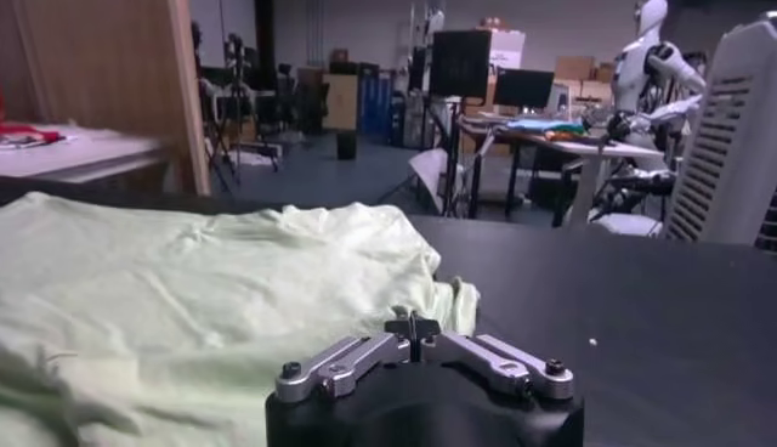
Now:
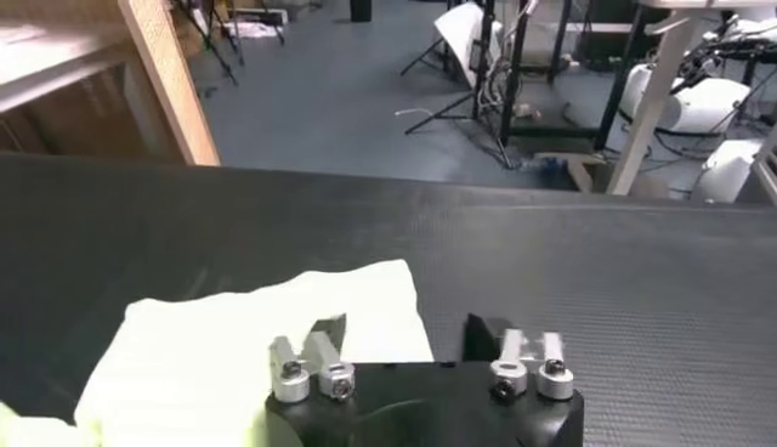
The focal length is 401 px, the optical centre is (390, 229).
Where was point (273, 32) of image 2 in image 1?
[269, 161]
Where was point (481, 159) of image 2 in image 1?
hidden
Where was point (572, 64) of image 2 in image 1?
[525, 202]
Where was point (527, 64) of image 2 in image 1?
[487, 198]
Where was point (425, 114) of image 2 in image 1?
hidden
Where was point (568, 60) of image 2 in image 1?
[522, 198]
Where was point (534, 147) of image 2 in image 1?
hidden
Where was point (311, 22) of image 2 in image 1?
[302, 156]
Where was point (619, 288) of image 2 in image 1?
[499, 249]
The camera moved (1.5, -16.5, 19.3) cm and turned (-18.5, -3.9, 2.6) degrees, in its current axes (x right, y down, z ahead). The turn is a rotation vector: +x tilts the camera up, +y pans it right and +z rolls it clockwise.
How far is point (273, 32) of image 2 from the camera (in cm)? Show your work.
In image 1: (269, 161)
Lens distortion: small
Corrected for the turn = (269, 161) rotated by (18.5, 3.9, -2.6) degrees = (280, 23)
Shift in y = 23 − 32 = -9 px, too small to triangulate
Estimated depth ≈ 403.8 cm
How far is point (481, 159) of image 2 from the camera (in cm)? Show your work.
In image 1: hidden, so can't triangulate
Estimated depth ≈ 197.0 cm
